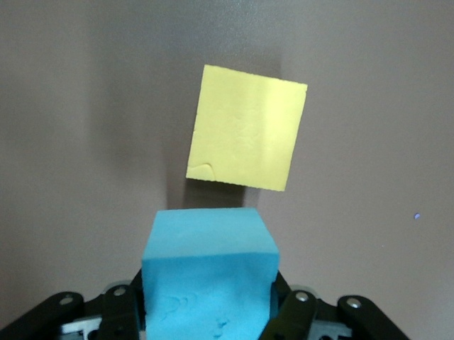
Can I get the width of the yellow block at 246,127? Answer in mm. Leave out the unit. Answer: 59
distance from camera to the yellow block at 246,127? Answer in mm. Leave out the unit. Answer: 156
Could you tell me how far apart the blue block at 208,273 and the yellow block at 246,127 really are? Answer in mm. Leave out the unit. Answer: 82
